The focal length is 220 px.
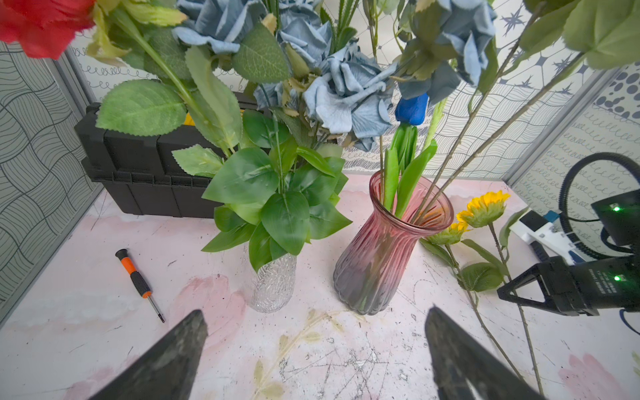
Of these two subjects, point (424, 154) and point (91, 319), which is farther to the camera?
point (91, 319)

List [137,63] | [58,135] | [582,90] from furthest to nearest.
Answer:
[582,90]
[58,135]
[137,63]

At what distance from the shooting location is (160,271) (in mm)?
370

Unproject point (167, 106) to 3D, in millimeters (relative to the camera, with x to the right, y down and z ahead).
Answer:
(-104, -58, 158)

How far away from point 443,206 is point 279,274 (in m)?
0.216

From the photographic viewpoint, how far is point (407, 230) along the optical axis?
232 millimetres

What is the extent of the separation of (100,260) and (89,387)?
0.174m

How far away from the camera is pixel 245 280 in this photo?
0.329 metres

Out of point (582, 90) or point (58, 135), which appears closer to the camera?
point (58, 135)

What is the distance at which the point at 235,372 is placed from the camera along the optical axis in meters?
0.296

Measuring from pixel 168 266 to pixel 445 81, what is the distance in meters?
0.452

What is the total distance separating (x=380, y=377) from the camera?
31.8 centimetres

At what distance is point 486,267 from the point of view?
17.17 inches

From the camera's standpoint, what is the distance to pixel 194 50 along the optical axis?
13.1cm

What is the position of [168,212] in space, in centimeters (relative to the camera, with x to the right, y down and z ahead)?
(-28.2, 3.3, 43.1)

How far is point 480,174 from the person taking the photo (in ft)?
2.518

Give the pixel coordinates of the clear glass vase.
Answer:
[274, 287]

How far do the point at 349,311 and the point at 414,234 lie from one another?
207mm
